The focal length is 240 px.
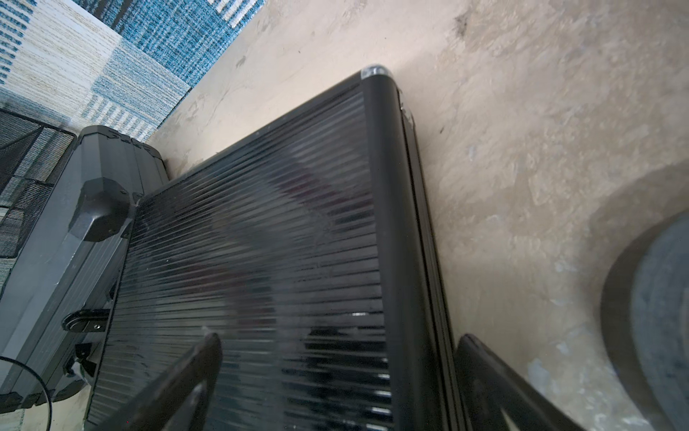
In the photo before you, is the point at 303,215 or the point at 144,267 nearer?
the point at 303,215

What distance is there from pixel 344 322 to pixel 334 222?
0.152 ft

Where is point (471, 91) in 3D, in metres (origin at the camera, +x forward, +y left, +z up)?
(0.167, -0.090, 0.079)

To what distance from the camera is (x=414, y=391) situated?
8.9cm

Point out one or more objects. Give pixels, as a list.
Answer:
- grey tape roll (652,317)

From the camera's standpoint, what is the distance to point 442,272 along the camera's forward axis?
149 mm

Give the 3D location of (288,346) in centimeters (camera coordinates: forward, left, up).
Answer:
(12.4, 2.7, -6.3)

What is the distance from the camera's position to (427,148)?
17.4 centimetres

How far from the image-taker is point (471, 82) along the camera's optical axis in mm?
169

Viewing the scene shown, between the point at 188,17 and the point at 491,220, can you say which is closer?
the point at 491,220

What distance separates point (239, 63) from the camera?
367 millimetres

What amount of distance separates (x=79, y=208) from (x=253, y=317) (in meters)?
0.26

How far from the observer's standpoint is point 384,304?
0.10 metres

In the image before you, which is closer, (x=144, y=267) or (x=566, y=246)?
(x=566, y=246)

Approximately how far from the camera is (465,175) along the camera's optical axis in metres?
0.16

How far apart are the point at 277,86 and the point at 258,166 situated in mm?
165

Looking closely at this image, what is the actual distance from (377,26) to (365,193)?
0.19 m

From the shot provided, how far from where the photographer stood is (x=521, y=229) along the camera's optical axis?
133 millimetres
